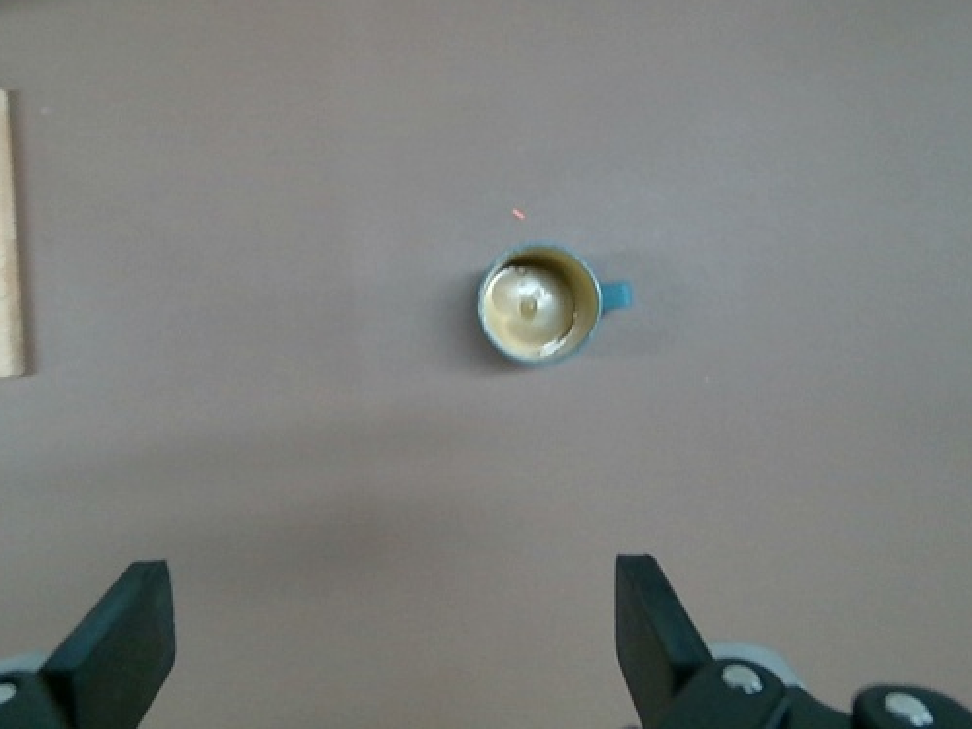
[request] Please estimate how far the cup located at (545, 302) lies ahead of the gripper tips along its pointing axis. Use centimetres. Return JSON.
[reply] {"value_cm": 43.3}
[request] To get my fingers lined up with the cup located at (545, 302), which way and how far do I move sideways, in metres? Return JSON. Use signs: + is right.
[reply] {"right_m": 0.095}
